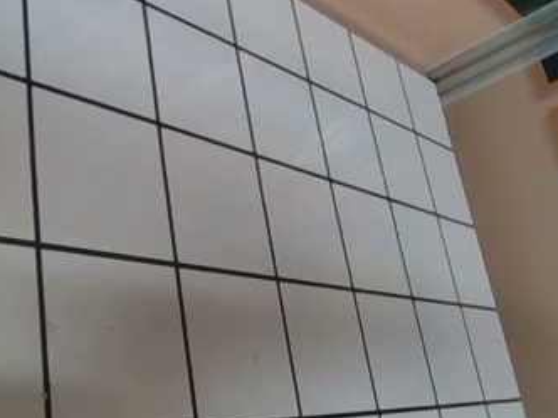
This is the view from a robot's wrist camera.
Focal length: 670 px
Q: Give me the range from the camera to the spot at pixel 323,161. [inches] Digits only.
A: 24
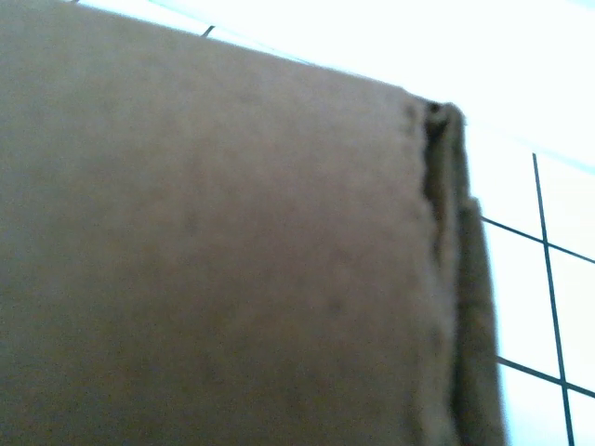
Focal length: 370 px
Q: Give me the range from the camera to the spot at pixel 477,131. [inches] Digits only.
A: 12
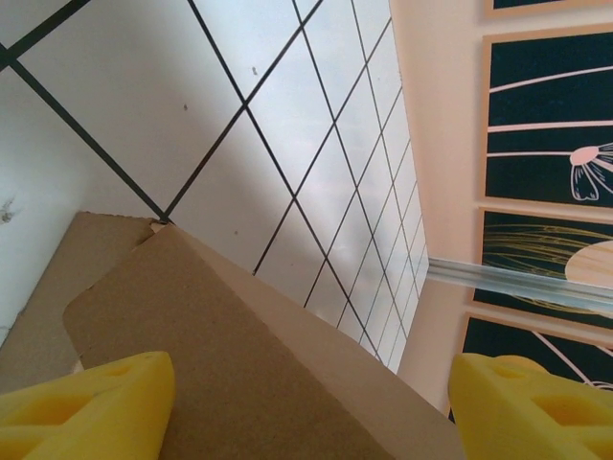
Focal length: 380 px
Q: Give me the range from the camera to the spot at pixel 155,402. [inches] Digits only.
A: 3
